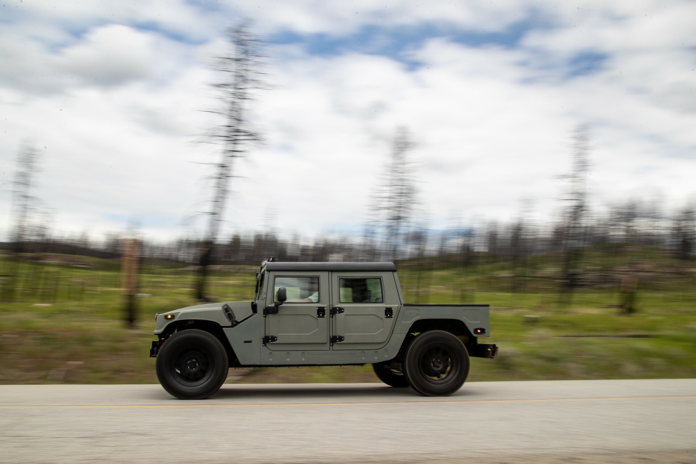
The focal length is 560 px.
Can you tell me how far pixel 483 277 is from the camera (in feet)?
125

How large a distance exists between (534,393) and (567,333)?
27.0ft

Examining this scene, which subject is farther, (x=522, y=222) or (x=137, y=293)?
(x=522, y=222)

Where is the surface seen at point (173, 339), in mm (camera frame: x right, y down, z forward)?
(-2376, 1465, 7547)

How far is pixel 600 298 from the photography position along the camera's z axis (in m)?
29.7

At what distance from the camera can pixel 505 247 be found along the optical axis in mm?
46438

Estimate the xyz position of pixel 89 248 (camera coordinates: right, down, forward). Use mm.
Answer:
(-16495, 1029, 35438)

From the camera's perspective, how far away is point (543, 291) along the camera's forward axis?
100 ft

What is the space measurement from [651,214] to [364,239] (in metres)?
42.7

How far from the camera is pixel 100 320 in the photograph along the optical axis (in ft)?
48.6

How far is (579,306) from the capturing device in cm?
2481

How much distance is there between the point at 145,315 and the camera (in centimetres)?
1482

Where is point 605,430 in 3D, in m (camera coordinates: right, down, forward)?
(2.68, 2.06, 5.78)

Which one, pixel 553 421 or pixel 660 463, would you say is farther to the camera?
pixel 553 421

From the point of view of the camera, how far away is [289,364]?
7848 millimetres

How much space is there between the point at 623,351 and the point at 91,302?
1638 cm

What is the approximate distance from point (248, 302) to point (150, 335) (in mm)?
5291

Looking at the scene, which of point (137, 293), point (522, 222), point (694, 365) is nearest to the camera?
point (694, 365)

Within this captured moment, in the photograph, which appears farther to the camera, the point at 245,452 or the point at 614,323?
the point at 614,323

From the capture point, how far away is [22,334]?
11484 millimetres

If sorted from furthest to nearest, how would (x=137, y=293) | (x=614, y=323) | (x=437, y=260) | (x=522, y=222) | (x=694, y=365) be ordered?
(x=522, y=222)
(x=437, y=260)
(x=614, y=323)
(x=137, y=293)
(x=694, y=365)

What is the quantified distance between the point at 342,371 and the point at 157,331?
168 inches

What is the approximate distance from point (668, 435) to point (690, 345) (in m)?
9.89
